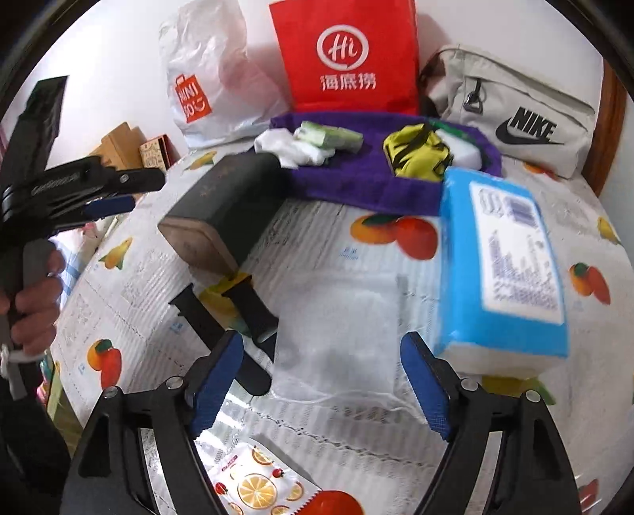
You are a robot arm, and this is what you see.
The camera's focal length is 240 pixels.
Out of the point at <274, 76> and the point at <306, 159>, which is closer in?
The point at <306, 159> is closer to the camera.
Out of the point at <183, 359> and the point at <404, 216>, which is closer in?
The point at <183, 359> is closer to the camera.
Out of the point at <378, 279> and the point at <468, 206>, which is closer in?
The point at <468, 206> is closer to the camera.
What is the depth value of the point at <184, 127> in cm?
39.6 centimetres from the camera.
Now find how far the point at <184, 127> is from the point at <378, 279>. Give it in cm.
About 50.4 centimetres.
